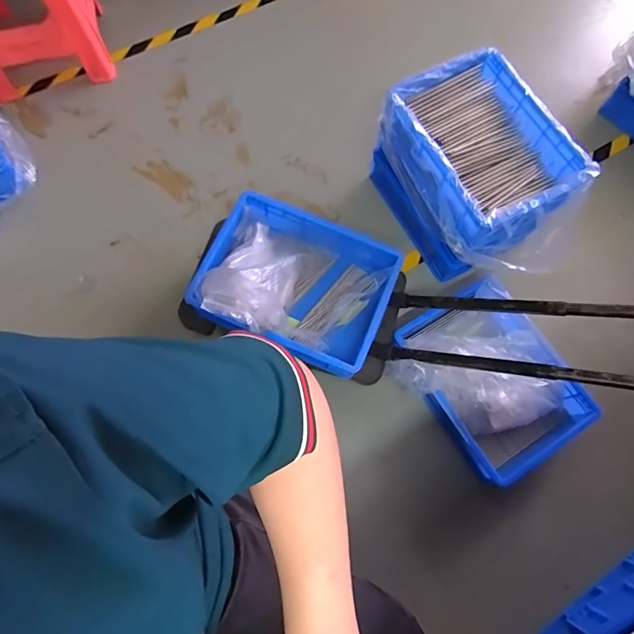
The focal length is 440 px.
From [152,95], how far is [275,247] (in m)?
0.747

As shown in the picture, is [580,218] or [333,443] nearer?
[333,443]

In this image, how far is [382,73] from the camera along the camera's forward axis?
5.336 feet

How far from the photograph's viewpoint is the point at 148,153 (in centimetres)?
126.4

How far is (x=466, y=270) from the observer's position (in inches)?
44.24

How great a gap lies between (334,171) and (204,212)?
1.260 feet

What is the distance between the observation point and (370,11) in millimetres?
1503

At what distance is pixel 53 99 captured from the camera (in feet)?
4.185

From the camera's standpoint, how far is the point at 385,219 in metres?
1.230

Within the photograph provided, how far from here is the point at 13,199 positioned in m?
1.163

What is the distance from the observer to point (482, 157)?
100.1cm

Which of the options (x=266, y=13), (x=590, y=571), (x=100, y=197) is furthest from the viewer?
(x=266, y=13)

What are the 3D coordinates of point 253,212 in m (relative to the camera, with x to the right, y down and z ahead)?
(-0.147, -0.245, 1.018)

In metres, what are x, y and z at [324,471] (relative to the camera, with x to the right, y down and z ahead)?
(0.005, 0.112, 0.317)

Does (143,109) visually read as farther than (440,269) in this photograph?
Yes

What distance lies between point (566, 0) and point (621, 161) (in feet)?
2.118

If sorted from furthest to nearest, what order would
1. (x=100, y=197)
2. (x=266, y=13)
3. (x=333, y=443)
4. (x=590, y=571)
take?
(x=266, y=13) → (x=100, y=197) → (x=590, y=571) → (x=333, y=443)

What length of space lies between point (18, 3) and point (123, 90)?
0.353 metres

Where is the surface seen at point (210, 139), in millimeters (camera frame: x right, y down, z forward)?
(-315, -524, 1292)

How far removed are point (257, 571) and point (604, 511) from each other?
938 millimetres

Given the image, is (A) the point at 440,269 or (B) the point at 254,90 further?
(B) the point at 254,90

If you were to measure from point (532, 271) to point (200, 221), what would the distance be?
0.846 metres

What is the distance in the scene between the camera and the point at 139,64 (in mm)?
1375
